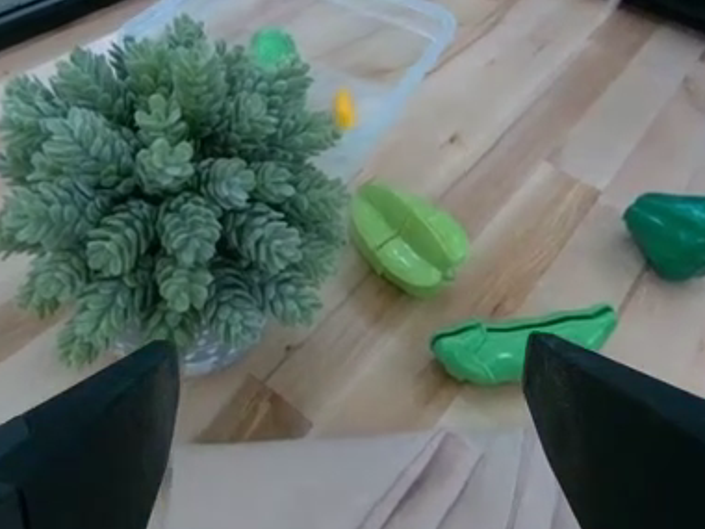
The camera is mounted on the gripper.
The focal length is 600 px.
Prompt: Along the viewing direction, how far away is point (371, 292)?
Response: Approx. 0.337 m.

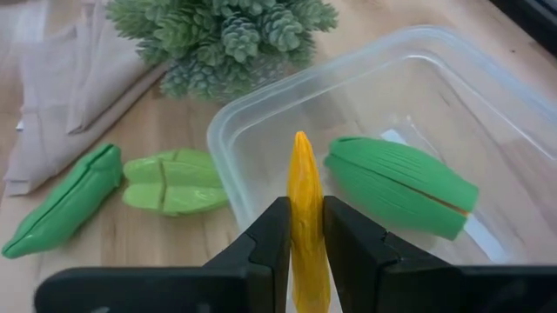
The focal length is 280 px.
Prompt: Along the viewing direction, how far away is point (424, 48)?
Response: Approx. 0.187 m.

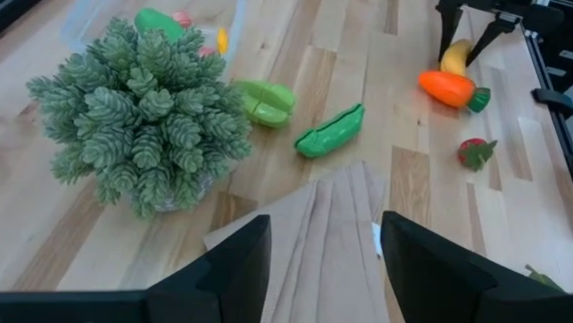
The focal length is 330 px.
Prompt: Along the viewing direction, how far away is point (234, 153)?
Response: Approx. 0.243 m.

